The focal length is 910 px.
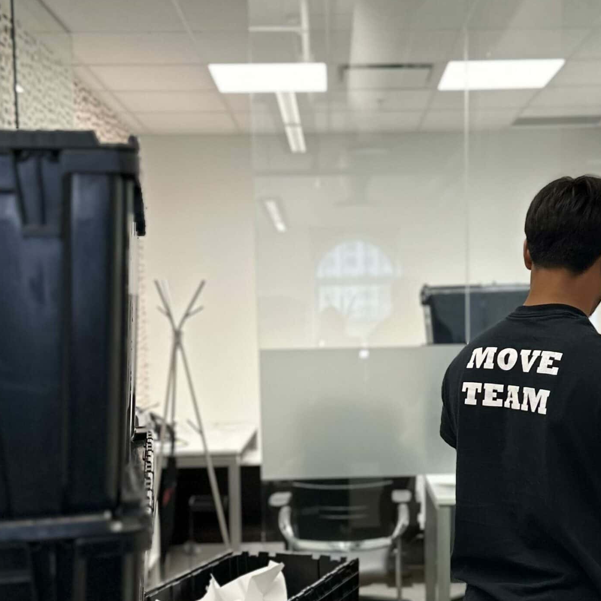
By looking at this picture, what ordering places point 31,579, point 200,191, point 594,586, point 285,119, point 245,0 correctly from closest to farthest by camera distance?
point 31,579 → point 594,586 → point 285,119 → point 245,0 → point 200,191

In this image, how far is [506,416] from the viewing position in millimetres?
1565

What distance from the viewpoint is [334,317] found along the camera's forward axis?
358cm

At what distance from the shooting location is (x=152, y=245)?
7.39 meters

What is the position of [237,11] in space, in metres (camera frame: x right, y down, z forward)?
(-0.29, -1.33, 4.38)

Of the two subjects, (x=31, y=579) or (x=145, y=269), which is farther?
(x=145, y=269)

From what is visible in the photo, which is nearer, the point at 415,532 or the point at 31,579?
the point at 31,579

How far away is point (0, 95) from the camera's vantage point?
12.7 feet

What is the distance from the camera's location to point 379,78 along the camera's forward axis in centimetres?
357

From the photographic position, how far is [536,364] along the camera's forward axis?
1525 mm

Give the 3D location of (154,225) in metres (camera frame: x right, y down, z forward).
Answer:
(-1.15, -0.58, 7.39)

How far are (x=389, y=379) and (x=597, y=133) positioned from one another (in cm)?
128

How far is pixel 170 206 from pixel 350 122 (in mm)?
3950

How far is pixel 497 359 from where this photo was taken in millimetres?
1605

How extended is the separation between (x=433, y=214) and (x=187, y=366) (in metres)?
3.23

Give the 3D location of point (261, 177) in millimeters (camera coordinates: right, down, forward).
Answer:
(-147, -469, 3580)

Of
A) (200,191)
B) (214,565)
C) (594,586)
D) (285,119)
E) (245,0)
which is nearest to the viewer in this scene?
(594,586)

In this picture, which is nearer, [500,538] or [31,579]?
[31,579]

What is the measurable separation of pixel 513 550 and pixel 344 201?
7.33 ft

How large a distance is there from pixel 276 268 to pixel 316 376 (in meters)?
0.45

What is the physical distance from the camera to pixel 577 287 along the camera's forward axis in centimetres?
160

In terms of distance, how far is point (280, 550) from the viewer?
4.11 meters

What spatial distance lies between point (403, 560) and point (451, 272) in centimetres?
122
